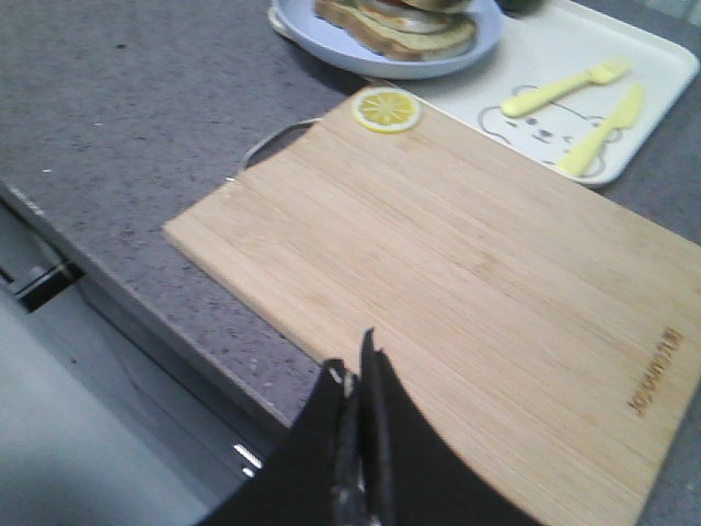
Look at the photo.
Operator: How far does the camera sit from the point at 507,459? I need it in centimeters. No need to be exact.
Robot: around 28 cm
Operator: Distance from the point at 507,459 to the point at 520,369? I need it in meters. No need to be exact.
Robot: around 0.05 m
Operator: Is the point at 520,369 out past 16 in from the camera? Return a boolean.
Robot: false
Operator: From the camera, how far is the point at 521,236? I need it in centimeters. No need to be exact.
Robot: around 38 cm
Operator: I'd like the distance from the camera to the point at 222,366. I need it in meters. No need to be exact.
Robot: around 0.33 m
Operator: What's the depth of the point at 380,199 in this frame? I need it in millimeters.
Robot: around 396 mm
